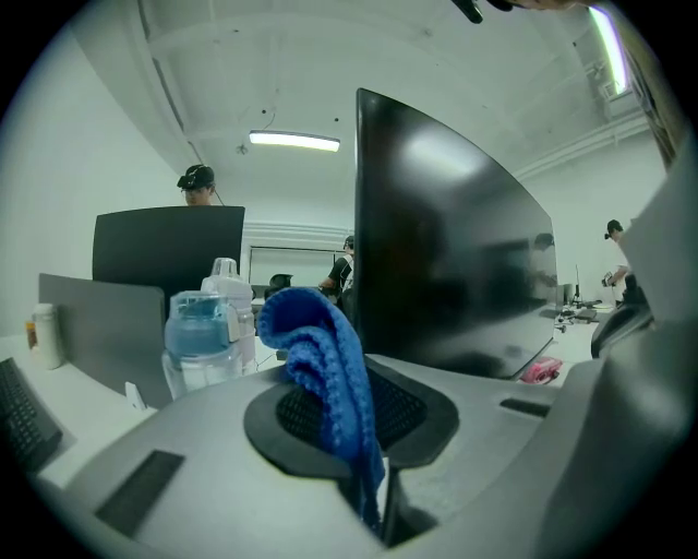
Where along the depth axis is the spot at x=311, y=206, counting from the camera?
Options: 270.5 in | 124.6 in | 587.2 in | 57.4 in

124.6 in

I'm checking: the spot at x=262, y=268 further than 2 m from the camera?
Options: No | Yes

Yes

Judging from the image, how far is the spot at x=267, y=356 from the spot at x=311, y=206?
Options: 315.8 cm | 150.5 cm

315.8 cm

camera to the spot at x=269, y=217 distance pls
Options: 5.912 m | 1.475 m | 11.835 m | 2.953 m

2.953 m

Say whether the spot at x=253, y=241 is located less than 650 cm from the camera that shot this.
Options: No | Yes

Yes

